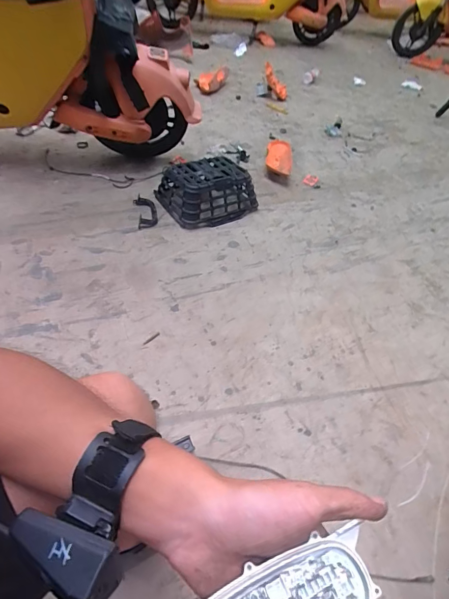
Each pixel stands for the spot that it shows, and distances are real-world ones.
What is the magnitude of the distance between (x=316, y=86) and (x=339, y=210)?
1170mm

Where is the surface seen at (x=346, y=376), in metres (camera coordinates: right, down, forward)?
(0.304, 0.191, 0.905)

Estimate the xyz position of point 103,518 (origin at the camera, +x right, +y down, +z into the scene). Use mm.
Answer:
(-76, 137, 228)

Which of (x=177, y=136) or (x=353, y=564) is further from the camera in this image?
(x=177, y=136)

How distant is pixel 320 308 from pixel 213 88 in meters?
1.446

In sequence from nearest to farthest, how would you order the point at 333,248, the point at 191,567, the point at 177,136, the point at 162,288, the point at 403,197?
the point at 191,567 → the point at 162,288 → the point at 333,248 → the point at 177,136 → the point at 403,197

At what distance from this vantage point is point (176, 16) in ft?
7.347

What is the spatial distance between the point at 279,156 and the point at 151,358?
1081 millimetres

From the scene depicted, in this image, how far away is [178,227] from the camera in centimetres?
118.5

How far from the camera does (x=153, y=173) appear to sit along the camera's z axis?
1.322 metres

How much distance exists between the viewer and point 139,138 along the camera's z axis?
4.020 feet

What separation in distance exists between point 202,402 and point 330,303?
0.479m

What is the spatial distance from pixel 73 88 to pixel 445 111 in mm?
2017

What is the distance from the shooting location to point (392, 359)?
37.59 inches

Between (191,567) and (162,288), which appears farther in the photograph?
(162,288)

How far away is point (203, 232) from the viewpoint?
3.882 feet

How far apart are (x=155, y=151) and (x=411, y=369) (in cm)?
114.8

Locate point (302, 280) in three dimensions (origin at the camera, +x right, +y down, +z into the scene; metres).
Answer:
(0.237, -0.056, 1.106)

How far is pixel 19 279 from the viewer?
3.154 ft

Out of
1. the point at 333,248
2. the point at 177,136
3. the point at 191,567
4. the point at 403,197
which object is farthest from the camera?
the point at 403,197

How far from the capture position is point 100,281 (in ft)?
3.271

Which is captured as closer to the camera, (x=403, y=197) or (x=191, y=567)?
(x=191, y=567)

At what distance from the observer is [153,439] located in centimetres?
25.4
